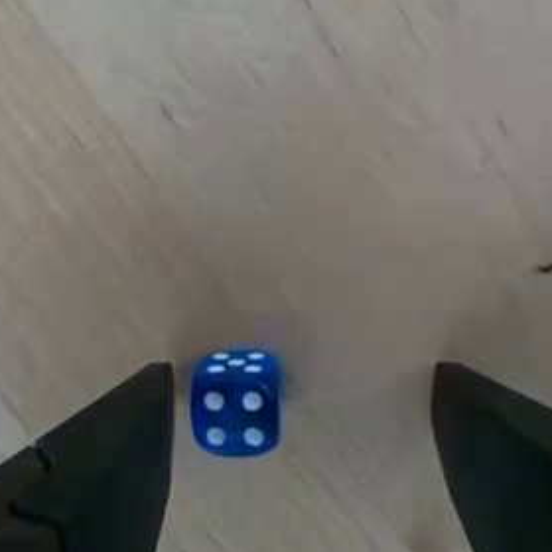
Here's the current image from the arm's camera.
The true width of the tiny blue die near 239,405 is 15 millimeters.
